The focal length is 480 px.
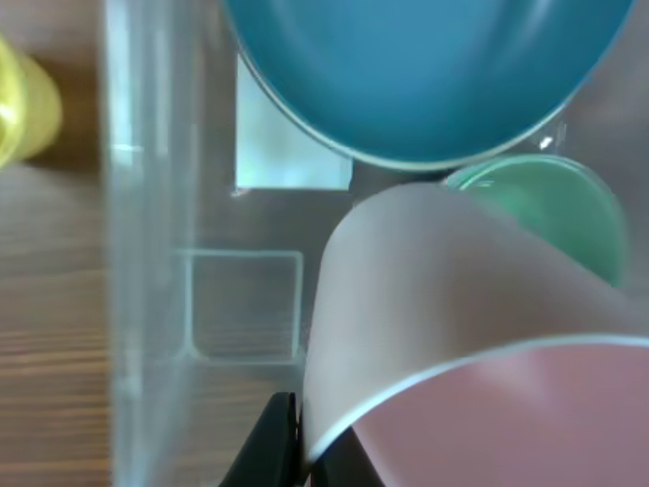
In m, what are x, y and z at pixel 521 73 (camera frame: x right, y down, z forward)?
(0.111, -0.096, 0.269)

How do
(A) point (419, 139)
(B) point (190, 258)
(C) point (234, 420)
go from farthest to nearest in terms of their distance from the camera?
(C) point (234, 420) → (B) point (190, 258) → (A) point (419, 139)

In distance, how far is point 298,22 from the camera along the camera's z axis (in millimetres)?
265

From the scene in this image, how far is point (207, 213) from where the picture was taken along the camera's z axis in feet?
0.935

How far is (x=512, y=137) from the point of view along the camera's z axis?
24.9cm

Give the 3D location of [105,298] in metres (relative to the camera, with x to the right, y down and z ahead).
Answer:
(-0.133, 0.033, 0.283)

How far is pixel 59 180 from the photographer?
0.872ft

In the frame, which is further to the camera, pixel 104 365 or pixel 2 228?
pixel 104 365

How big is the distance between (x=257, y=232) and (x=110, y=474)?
189mm

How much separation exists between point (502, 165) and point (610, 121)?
5.19 inches

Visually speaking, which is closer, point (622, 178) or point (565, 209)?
point (565, 209)

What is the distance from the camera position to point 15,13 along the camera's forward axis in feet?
0.807

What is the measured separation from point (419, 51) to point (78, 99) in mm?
198

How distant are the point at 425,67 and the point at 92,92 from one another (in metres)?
0.192

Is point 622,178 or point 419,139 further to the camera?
point 622,178

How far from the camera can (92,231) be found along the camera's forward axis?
0.275 metres

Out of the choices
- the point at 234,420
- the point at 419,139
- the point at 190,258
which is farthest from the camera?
the point at 234,420

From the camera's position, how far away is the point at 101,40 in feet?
0.841

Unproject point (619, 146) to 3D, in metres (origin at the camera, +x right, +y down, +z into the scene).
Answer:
(0.201, -0.066, 0.329)

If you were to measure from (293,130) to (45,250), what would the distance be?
6.39 inches

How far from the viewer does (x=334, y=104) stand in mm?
264

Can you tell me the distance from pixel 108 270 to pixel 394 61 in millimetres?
211

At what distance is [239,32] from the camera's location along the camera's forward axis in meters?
0.217
